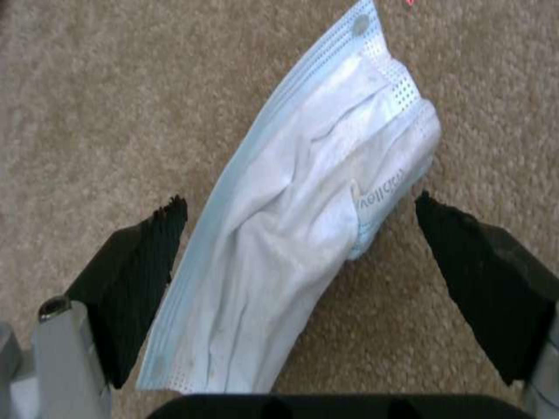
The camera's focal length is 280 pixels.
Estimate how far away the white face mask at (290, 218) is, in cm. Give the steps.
Physical span ~ 6.4 cm
Edge pixels: (223, 171), (348, 260)
Span in pixels = sqrt((348 - 223)**2 + (260 - 171)**2) = 153 px
Depth = focal length * physical span / span in pixels = 280 * 6.4 / 153 = 11.7 cm
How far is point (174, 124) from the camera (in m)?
0.162
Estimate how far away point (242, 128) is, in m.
0.157
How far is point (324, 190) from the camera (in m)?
0.124
